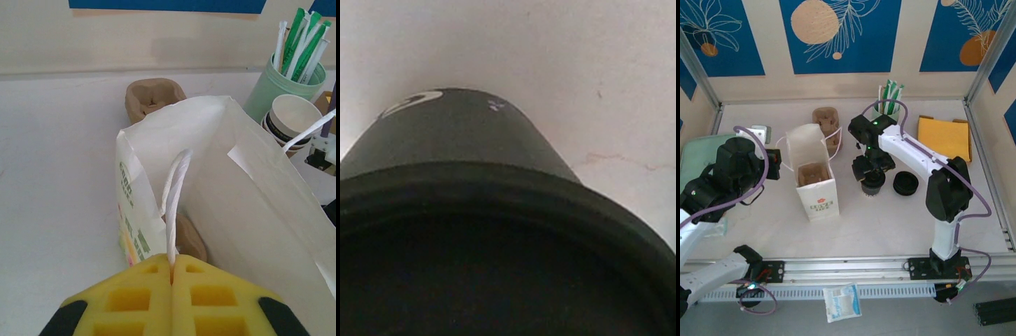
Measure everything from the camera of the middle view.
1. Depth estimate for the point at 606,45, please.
18.1 cm.
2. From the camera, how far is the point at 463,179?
8.1 cm.
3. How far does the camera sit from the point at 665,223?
20.7 cm.
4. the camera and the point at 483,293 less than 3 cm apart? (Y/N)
N.
